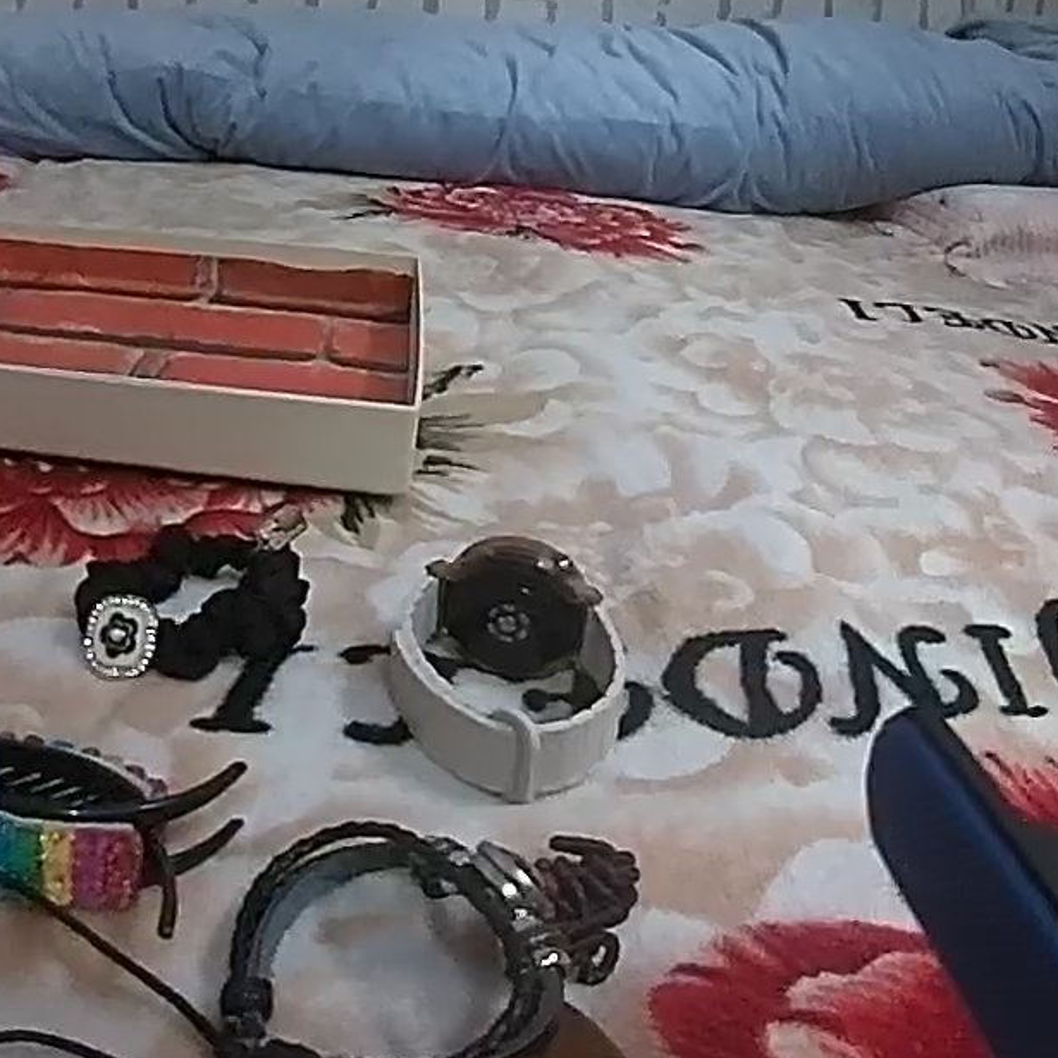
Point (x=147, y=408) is 1.9 centimetres above the bed.
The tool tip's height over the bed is 8.3 centimetres.
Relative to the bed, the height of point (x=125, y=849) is 1.5 centimetres.
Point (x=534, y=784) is 0.0 centimetres above the bed.
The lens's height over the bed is 16.4 centimetres.
